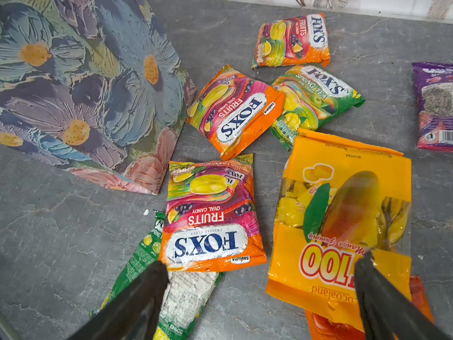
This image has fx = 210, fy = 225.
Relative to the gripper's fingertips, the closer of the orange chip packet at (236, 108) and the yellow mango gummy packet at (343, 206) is the yellow mango gummy packet.
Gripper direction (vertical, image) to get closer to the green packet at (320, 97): up.
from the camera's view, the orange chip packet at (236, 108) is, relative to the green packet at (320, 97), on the left.
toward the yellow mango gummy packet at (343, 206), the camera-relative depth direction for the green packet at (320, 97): closer
